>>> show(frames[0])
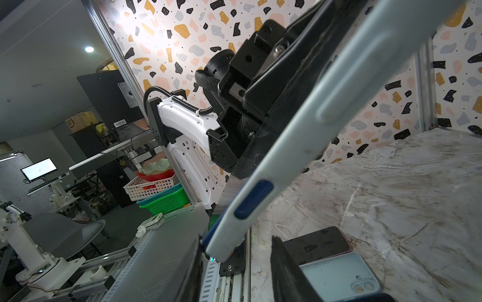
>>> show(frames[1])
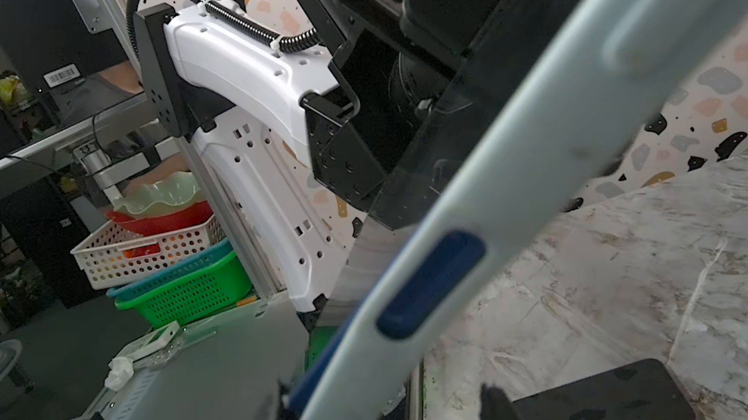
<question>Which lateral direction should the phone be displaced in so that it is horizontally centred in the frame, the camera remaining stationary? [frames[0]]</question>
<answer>Left</answer>
